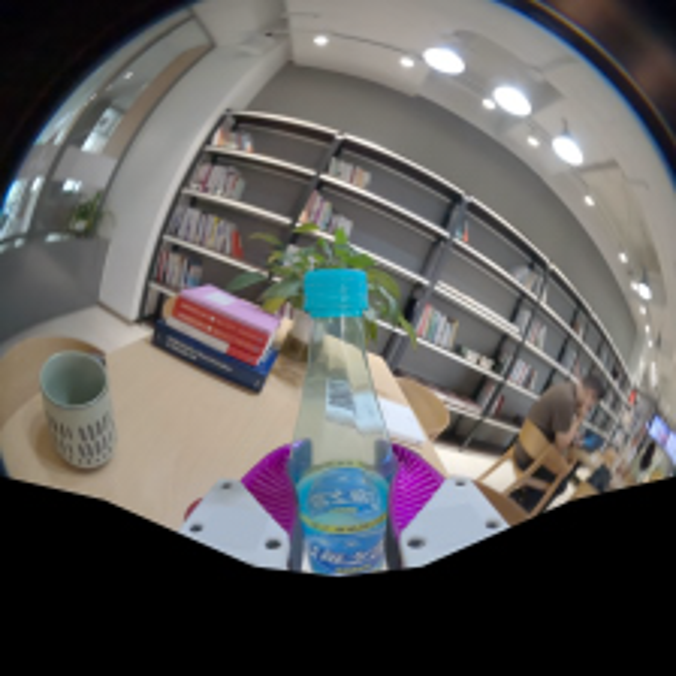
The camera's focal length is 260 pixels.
**What's the camera's distance to the spot at (125, 285)?**
Looks like 1.68 m.

**What's the distance to the spot at (417, 248) from the camera position?**
2.09 m, roughly.

**I'd like the distance from the camera to the spot at (218, 155).**
It's about 1.74 m away.

**I need the actual distance from the spot at (125, 285) to the spot at (408, 227), not the on-screen one.**
Close to 2.52 m.

**Which is the more faraway one, the spot at (411, 387) or the spot at (209, 309)?**
The spot at (411, 387) is the more distant one.

**The spot at (417, 248) from the spot at (209, 309), distance?**
Just about 2.00 m.

**the depth at the spot at (408, 227)?**
2.04 m or so.

**Tell me the distance between the spot at (411, 387) and the spot at (523, 152).**
It's about 2.90 m.

